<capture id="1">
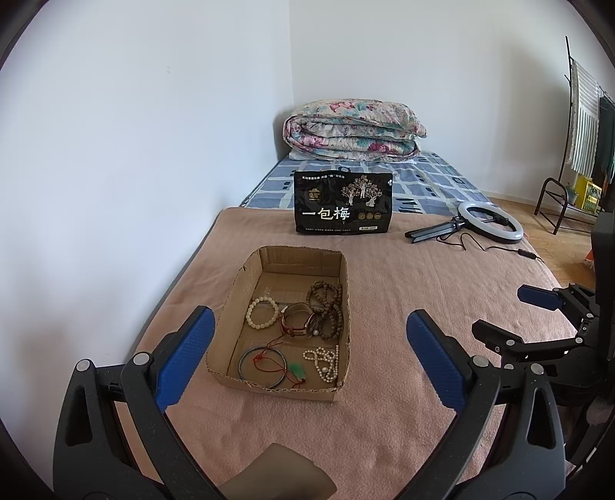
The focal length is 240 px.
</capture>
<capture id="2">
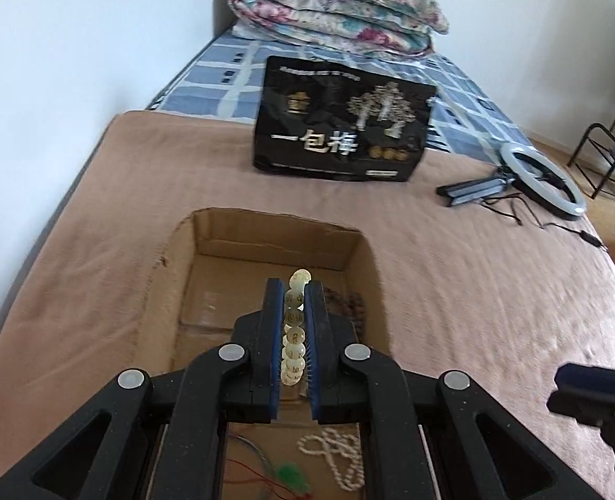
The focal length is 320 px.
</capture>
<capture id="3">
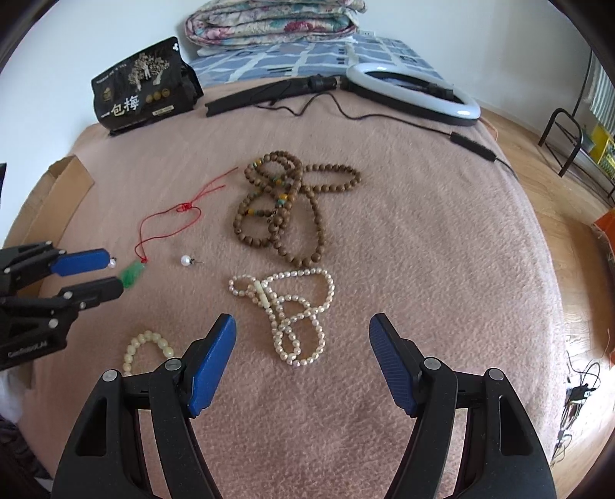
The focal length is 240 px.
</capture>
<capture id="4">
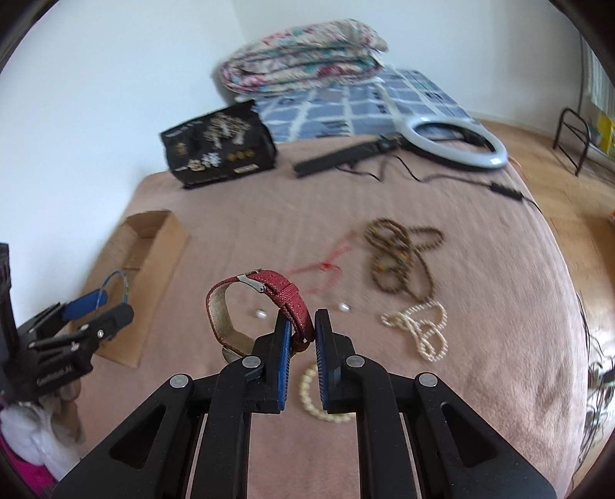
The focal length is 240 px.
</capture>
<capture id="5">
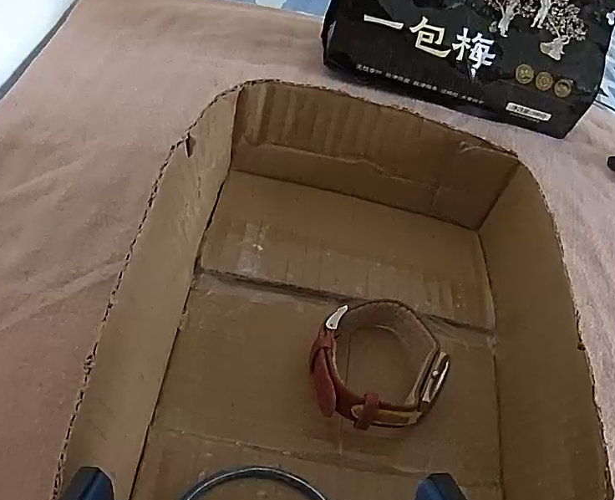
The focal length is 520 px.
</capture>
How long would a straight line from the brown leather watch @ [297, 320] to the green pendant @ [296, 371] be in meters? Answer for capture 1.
0.093
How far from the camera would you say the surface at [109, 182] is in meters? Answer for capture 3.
0.247
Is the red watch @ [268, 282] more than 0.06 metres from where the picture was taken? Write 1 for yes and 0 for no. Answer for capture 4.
1
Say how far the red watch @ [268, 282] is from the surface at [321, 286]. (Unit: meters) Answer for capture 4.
0.165
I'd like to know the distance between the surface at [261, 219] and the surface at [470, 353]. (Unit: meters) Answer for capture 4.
0.337
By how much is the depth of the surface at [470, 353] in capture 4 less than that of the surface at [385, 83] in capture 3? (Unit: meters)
0.077
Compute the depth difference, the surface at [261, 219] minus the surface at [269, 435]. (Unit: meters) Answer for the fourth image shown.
0.185
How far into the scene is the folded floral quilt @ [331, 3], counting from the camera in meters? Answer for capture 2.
0.786
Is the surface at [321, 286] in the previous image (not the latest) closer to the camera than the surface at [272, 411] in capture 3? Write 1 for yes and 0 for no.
0
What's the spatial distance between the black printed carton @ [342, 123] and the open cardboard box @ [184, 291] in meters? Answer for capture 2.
0.272
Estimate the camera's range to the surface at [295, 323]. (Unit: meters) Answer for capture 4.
0.108
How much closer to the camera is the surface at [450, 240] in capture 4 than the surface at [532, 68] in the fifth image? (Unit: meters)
0.120
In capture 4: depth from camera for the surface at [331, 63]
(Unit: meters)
0.760
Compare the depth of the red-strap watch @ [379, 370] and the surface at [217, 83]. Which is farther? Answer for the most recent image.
surface at [217, 83]
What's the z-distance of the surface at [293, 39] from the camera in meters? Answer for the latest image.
0.431
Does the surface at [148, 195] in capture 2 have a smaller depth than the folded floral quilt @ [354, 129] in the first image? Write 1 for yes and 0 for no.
1
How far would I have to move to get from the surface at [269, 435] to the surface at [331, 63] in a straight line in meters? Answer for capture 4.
1.162
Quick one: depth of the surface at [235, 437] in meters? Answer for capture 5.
0.190
